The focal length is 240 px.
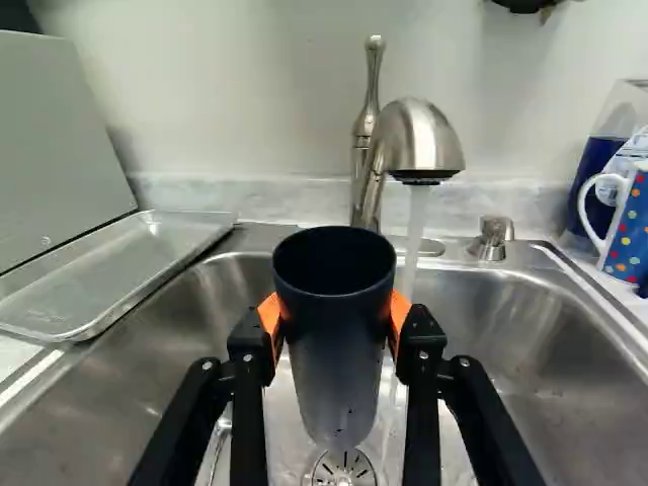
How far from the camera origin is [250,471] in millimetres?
79

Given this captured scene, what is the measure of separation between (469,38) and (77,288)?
64.4cm

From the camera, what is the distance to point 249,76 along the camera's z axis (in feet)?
1.338

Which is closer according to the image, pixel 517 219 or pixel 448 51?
pixel 448 51

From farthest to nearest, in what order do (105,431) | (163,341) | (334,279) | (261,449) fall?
(163,341) → (105,431) → (334,279) → (261,449)

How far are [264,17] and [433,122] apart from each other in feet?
1.286

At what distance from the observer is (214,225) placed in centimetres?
47.2

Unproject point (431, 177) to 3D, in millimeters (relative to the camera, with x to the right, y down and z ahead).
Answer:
(61, -47, 147)

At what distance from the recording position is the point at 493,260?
1.181 feet

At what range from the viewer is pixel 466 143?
40.7 centimetres

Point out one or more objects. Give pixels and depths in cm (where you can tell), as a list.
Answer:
- running faucet (417,141): 14.9 cm
- dark cup (335,345)

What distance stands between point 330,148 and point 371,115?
0.149 m

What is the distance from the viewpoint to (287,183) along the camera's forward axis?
0.469 metres

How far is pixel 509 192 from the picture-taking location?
0.409 meters

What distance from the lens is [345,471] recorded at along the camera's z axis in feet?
1.032

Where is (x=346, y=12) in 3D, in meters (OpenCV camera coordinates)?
(0.021, -0.356, 0.348)

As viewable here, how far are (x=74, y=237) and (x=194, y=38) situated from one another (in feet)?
1.277

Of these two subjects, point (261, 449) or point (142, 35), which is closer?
point (261, 449)
